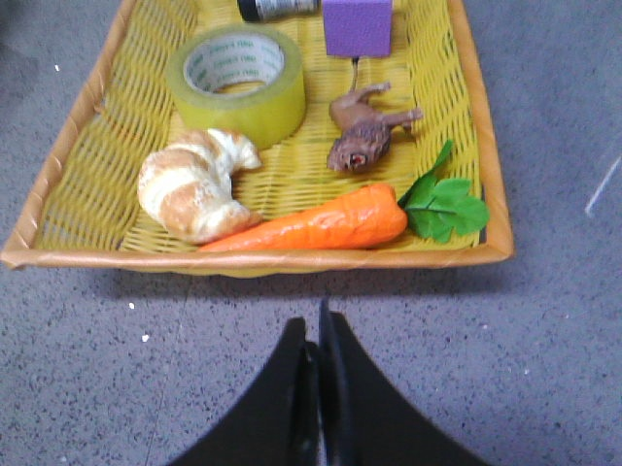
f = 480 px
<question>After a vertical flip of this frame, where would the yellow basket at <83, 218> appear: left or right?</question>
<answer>left</answer>
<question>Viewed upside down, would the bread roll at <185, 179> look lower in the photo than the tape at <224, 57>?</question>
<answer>no</answer>
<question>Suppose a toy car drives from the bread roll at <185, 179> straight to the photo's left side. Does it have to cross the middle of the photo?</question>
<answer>no</answer>
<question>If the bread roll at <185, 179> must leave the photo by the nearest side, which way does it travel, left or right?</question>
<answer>left</answer>
